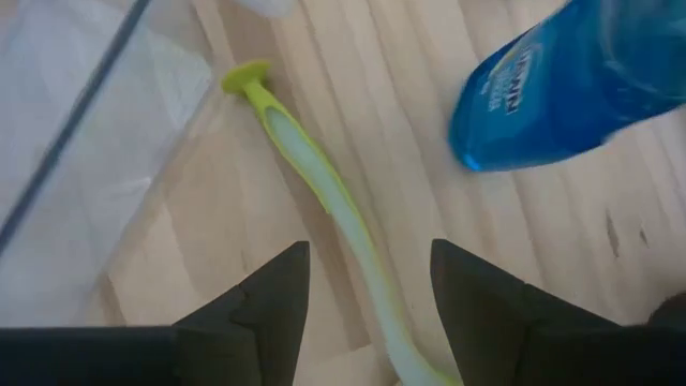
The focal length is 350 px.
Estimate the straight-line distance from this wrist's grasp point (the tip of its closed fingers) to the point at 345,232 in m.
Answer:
0.10

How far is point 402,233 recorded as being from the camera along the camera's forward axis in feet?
0.69

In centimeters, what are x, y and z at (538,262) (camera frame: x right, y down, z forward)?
(12.3, 4.1, 21.4)

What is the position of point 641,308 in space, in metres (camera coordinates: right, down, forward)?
(0.188, 0.070, 0.215)

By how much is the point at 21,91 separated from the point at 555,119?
28.1cm

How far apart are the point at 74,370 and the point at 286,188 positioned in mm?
176

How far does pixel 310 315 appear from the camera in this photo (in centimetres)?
20.9

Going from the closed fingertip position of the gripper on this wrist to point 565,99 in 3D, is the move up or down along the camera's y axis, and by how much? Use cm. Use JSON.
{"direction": "up", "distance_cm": 5.1}

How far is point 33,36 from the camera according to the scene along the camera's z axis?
20.7 cm

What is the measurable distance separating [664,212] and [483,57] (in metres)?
0.15

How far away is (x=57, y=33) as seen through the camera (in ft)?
0.68

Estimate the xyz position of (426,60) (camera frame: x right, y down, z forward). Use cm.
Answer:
(5.3, -8.3, 21.3)

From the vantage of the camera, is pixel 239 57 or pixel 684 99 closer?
pixel 684 99

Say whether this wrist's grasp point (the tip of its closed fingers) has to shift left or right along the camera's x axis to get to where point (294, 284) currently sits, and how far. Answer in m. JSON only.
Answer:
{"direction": "left", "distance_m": 0.021}

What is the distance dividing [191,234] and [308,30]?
5.59 inches

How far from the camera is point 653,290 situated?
215mm

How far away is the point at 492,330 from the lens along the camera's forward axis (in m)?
0.07

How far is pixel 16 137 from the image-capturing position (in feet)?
0.68

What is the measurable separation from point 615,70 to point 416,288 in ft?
0.49

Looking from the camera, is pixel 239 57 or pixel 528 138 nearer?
pixel 528 138

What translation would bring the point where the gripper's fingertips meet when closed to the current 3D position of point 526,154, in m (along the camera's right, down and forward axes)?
(0.068, -0.036, 0.037)

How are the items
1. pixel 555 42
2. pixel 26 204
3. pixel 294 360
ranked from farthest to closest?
pixel 26 204
pixel 555 42
pixel 294 360

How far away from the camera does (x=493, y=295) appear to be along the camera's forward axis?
7.0 centimetres

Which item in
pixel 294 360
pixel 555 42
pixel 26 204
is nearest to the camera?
pixel 294 360

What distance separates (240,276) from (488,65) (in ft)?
0.60

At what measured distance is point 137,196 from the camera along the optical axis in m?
0.21

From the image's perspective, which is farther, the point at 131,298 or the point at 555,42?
the point at 131,298
